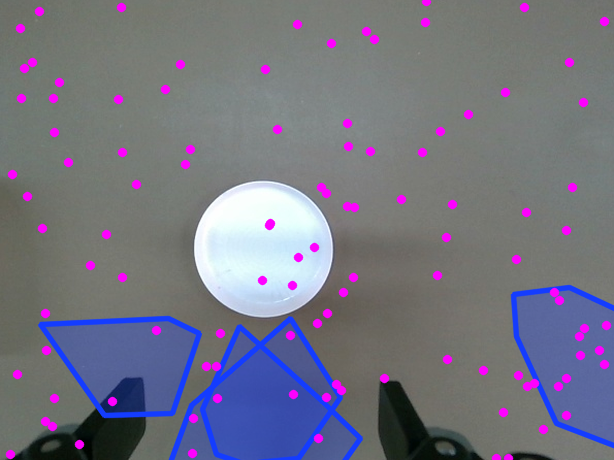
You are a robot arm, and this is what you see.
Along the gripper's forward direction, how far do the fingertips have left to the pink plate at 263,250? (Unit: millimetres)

About 386 mm.

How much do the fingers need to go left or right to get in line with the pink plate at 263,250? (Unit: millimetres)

24 mm left.

